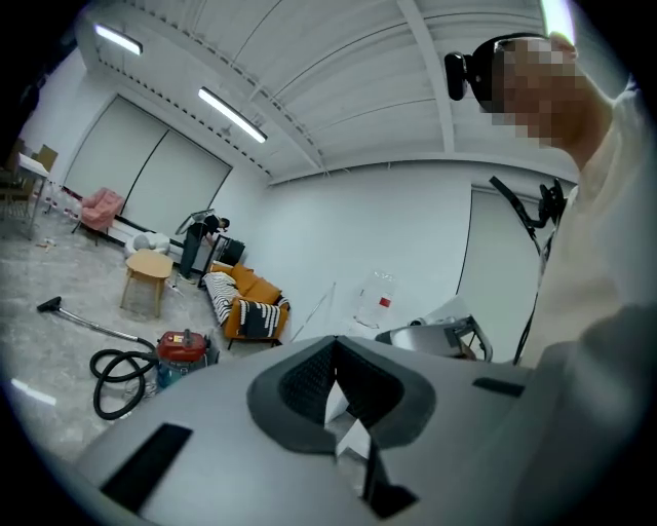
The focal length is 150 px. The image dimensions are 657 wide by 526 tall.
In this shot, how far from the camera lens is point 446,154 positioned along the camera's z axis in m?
1.195

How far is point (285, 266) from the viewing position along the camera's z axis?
87.32 inches

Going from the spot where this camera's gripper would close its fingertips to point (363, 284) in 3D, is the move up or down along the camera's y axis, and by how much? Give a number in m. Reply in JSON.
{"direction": "down", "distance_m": 0.155}

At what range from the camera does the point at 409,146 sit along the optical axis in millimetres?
1508

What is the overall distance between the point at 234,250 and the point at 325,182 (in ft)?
7.164

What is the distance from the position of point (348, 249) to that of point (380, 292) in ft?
2.307

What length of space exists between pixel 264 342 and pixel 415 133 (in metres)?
3.103

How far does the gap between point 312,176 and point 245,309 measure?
2481mm

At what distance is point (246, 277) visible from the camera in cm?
225.4

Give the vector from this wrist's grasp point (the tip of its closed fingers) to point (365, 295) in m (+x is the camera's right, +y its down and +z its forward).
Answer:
(0.261, 0.204, 1.077)

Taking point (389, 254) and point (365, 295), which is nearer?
point (365, 295)

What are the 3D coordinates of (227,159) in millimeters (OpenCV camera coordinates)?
(-2329, -2303, 2731)

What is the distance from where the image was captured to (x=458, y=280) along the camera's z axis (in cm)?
101.0

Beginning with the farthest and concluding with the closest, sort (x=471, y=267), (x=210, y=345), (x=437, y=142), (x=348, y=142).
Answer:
(x=348, y=142)
(x=437, y=142)
(x=471, y=267)
(x=210, y=345)

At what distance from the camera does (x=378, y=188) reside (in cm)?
173.9

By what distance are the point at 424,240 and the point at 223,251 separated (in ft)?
10.574

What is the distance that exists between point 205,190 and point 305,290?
3.250 metres

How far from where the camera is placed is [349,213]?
186.7 centimetres

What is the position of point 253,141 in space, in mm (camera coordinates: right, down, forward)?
(-1500, -2323, 2351)

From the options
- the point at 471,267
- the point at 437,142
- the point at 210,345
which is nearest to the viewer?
the point at 210,345

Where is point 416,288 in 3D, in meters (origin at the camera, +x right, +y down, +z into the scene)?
(0.697, 0.212, 1.184)

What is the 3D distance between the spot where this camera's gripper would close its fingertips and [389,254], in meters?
1.419

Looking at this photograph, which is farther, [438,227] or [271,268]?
[271,268]

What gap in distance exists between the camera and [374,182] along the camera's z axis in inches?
71.28

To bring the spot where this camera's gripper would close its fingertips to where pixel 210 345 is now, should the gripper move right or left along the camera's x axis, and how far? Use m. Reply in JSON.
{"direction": "left", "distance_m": 0.801}

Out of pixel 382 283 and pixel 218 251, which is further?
pixel 218 251

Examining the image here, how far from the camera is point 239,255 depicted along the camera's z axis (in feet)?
9.678
